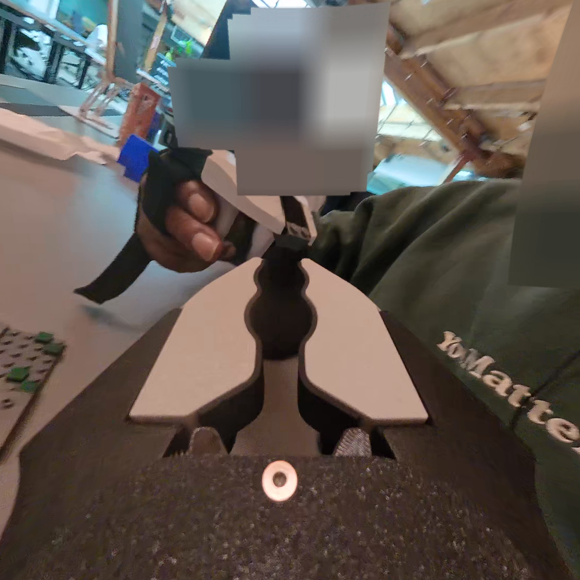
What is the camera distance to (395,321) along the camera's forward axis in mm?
93

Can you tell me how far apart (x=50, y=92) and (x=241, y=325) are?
4.422 feet

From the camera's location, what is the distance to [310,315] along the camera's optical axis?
0.094m

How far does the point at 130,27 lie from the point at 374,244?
41.30 inches

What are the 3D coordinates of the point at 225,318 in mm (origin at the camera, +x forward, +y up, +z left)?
(90, -9, 20)

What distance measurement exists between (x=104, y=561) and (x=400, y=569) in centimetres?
4.1

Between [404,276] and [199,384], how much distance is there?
0.290 m

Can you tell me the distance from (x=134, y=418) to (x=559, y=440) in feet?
0.748

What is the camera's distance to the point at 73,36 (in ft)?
10.479

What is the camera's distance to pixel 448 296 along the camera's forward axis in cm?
27.2

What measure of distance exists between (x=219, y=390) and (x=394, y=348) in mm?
48

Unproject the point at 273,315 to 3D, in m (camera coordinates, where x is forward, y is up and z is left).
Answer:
(0.367, -0.032, 0.020)

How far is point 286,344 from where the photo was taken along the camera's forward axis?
34.1 cm

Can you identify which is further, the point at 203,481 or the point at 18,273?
the point at 18,273

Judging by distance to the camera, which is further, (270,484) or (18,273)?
(18,273)

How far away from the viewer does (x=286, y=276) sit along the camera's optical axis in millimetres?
157

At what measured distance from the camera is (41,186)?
35.0 cm

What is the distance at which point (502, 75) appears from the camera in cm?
382.6

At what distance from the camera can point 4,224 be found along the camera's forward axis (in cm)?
26.4

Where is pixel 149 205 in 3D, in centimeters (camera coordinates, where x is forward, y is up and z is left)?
(17.6, 5.2, 8.7)
